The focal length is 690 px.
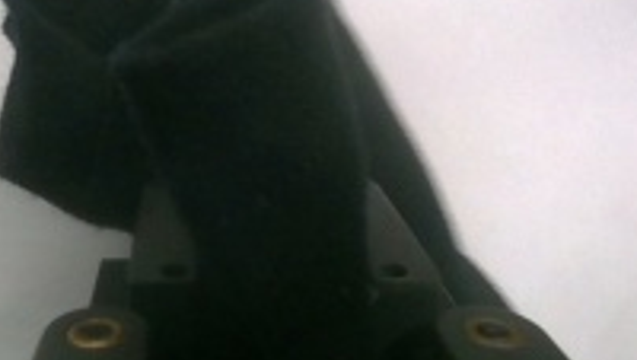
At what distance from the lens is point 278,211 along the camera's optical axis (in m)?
0.076

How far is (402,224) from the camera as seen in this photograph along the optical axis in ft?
0.326

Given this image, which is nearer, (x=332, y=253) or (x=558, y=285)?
(x=332, y=253)

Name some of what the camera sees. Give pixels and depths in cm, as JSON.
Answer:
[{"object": "cloth", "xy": [214, 100], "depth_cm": 7.5}]

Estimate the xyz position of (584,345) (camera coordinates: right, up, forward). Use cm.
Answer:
(9.9, -6.4, 28.7)

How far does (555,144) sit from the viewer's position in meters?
0.317

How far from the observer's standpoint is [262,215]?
7.6 centimetres

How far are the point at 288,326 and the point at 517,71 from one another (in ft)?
0.868

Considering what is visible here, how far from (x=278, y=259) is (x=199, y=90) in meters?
0.020

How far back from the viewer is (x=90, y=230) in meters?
0.178

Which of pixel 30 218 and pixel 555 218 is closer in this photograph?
pixel 30 218

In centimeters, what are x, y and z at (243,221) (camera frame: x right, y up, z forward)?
(-0.8, -0.5, 7.6)

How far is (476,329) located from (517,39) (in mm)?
267

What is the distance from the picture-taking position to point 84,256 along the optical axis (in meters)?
0.175

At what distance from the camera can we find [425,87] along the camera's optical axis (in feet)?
0.918

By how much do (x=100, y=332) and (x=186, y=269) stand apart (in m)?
0.013

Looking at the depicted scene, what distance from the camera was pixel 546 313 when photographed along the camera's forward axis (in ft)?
0.920
